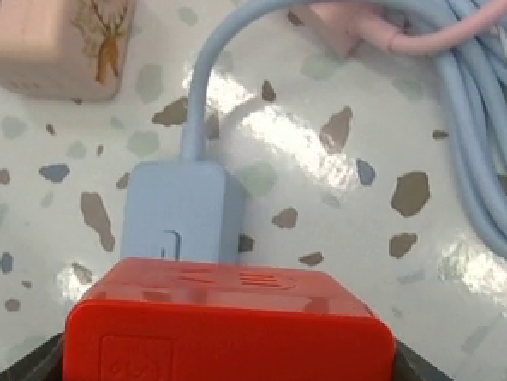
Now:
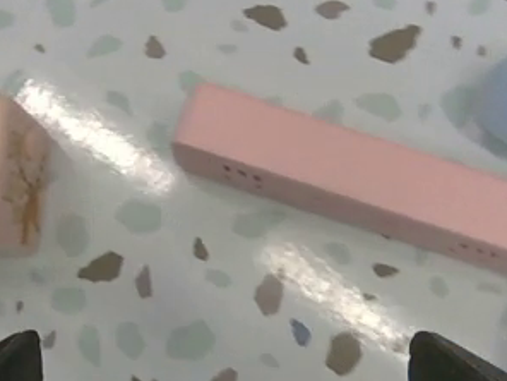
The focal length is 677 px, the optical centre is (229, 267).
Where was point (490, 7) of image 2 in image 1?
out of view
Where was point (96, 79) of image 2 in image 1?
out of view
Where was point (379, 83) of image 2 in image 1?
out of view
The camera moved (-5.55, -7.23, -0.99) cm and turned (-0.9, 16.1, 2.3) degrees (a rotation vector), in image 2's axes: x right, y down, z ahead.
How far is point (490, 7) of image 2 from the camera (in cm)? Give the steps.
Match in image 1: out of view, so can't triangulate
Depth by eye ≈ 30.0 cm
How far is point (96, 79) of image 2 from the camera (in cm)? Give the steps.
Match in image 1: out of view, so can't triangulate
Depth by eye ≈ 30.1 cm
